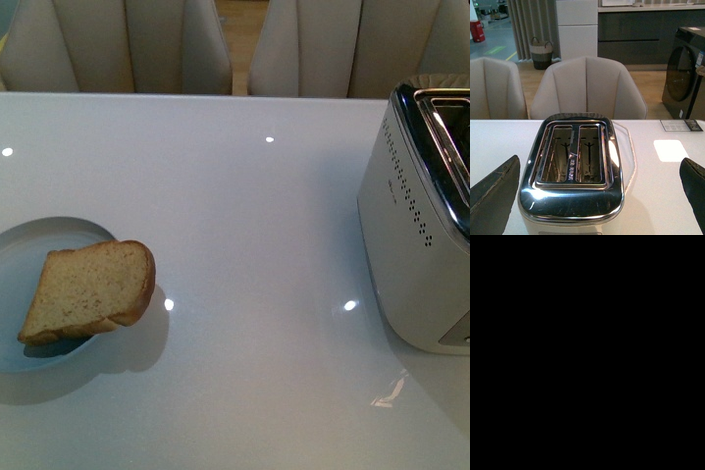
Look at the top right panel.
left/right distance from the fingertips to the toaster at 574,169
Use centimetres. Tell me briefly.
Maybe 2 cm to the left.
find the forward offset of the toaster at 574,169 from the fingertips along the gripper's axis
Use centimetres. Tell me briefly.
Approximately 15 cm.
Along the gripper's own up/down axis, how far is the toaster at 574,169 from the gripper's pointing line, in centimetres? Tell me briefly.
Approximately 15 cm down.
